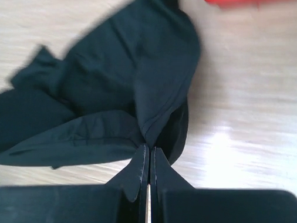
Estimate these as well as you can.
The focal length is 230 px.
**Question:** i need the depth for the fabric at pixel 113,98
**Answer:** 18.2in

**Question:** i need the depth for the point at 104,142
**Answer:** 12.6in

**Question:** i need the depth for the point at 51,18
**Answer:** 21.2in

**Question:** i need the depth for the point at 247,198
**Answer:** 1.3in

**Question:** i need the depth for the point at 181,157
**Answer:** 16.3in

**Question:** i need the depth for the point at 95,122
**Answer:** 12.8in

